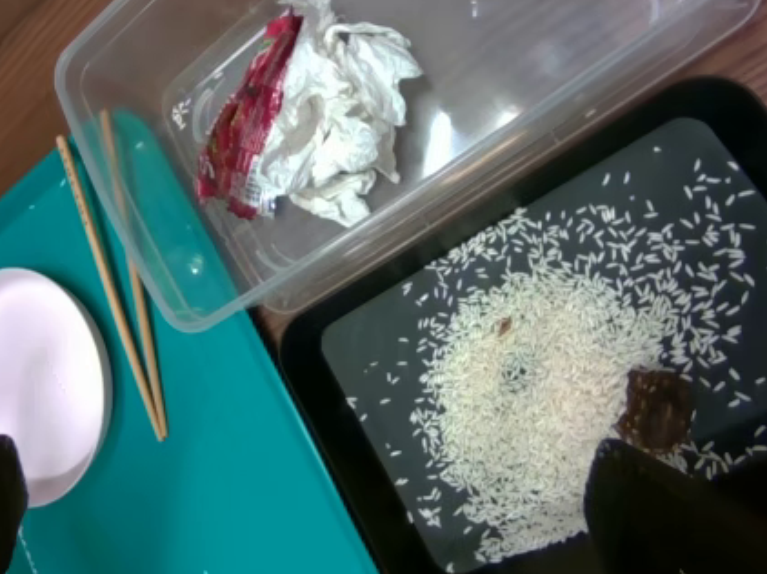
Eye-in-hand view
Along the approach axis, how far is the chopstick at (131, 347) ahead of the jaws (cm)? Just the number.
29.0
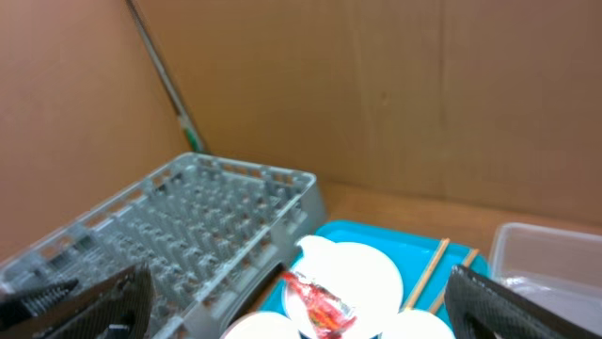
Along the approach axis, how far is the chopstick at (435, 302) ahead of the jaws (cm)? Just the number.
24.7
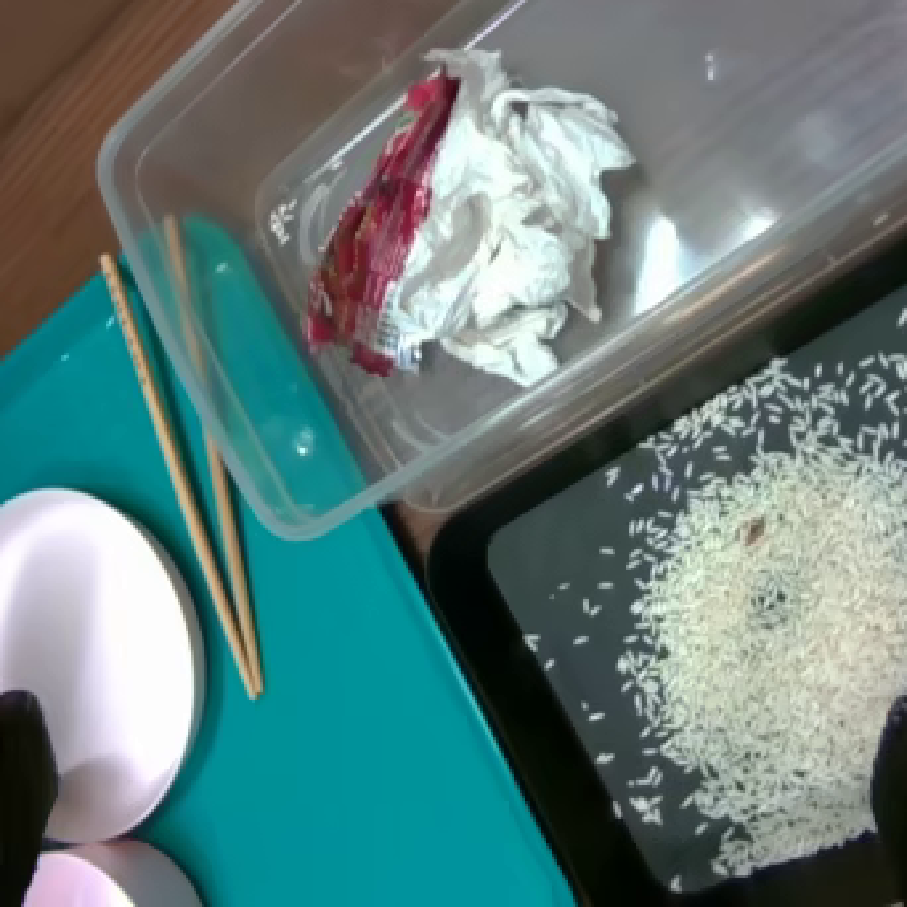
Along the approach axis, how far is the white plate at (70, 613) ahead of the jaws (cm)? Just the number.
31.6
